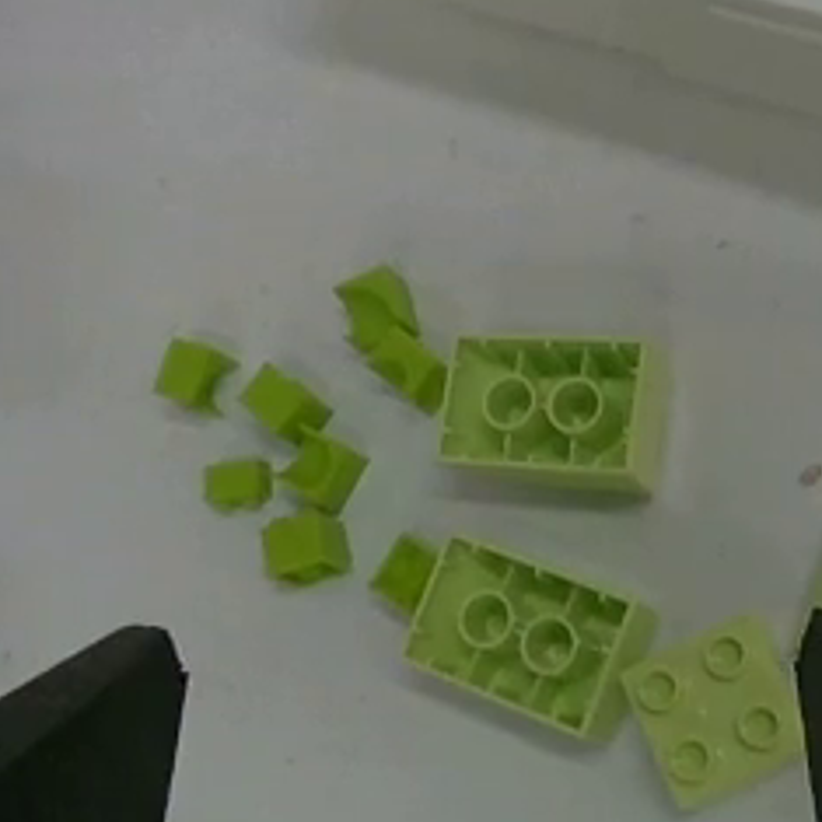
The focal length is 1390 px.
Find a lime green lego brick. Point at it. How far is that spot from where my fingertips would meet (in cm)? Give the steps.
Where the fingertips would meet: pixel (486, 650), depth: about 14.9 cm
Lime green lego brick: pixel (711, 697), depth: about 28.7 cm
Forward = object depth - fingertip depth = 28.7 - 14.9 = 13.8 cm
Right of the fingertips: about 4.2 cm
Down from the fingertips: about 2.8 cm
Straight-line distance = sqrt(forward^2 + right^2 + down^2) = sqrt(13.8^2 + 4.2^2 + 2.8^2) = 14.7 cm
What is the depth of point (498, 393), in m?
0.318
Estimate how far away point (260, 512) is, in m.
0.356
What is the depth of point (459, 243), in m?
0.356
